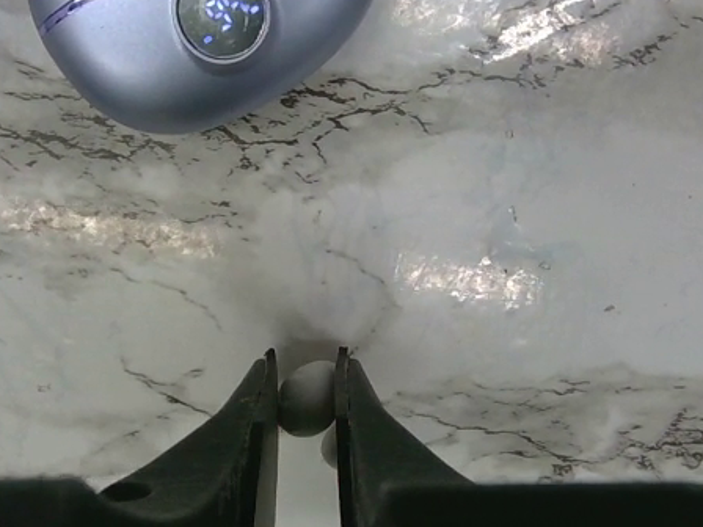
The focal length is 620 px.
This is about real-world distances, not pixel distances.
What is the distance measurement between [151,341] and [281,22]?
8.5cm

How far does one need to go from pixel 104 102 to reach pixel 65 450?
99 mm

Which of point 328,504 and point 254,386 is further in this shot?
point 328,504

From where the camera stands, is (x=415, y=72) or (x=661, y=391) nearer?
(x=415, y=72)

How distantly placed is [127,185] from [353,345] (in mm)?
66

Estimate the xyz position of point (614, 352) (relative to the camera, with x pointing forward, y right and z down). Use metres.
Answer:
(0.159, 0.068, 0.023)

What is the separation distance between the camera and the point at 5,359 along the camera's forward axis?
0.151m

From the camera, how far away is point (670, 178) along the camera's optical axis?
145 millimetres

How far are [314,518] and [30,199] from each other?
113mm

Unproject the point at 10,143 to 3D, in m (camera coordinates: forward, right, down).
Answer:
(0.134, -0.075, -0.026)

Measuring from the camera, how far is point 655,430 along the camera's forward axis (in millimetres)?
168

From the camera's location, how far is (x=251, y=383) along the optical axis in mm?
124

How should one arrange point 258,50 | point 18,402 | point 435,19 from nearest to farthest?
point 258,50
point 435,19
point 18,402

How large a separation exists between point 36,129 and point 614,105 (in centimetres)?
12.7

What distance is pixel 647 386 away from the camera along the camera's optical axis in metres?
0.163

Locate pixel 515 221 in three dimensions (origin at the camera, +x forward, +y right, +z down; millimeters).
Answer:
(146, 38, -10)

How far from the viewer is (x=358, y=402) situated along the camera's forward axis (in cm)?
11.1

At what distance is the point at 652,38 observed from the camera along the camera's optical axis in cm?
13.4

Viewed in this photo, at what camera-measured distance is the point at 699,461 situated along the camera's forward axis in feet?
0.565

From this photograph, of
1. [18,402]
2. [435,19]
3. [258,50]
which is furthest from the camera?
[18,402]

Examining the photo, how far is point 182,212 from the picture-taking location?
0.463ft

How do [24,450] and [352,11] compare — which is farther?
[24,450]

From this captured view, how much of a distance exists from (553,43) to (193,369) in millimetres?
113
